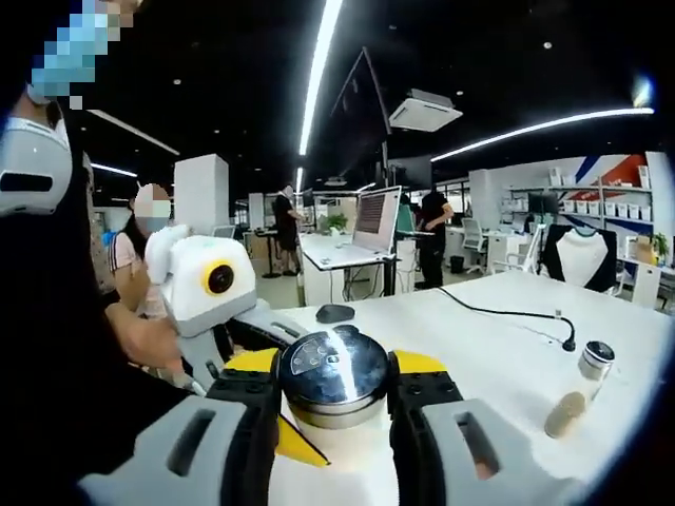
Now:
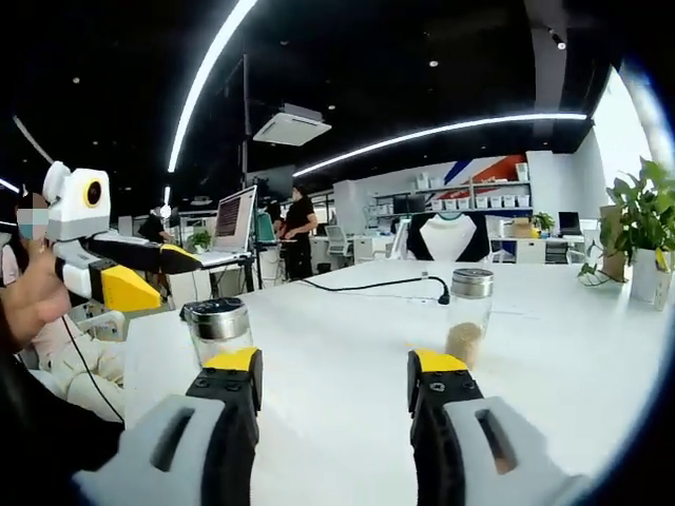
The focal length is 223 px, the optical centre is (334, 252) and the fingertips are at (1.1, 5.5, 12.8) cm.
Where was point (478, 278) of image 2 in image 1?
[602, 363]
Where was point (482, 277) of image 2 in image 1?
[605, 362]
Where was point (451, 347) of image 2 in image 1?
[558, 417]
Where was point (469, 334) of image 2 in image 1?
[575, 409]
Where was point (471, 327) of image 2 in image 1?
[579, 399]
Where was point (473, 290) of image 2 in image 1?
[595, 373]
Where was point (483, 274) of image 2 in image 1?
[607, 357]
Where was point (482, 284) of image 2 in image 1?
[603, 369]
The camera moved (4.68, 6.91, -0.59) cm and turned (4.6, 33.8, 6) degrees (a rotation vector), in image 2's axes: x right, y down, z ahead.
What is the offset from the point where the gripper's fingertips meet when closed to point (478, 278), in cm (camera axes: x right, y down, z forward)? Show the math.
Match in image 1: (602, 363)
Lens distortion: too large to triangulate
Depth ≈ 20.7 cm
Right of the camera ≈ 15.9 cm
Down from the camera ≈ 2.8 cm
From the fingertips = (right, down, depth) − fingertips = (15.9, 2.8, 20.7) − (1.1, 5.5, 12.8) = (14.8, -2.7, 7.9) cm
Between the fingers? no
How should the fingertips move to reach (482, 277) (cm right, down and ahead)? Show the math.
Match in image 1: (605, 362)
Lens distortion: too large to triangulate
Depth ≈ 20.6 cm
Right of the camera ≈ 16.4 cm
Down from the camera ≈ 2.8 cm
From the fingertips = (right, down, depth) − fingertips = (16.4, 2.8, 20.6) − (1.1, 5.5, 12.8) = (15.3, -2.7, 7.8) cm
Between the fingers? no
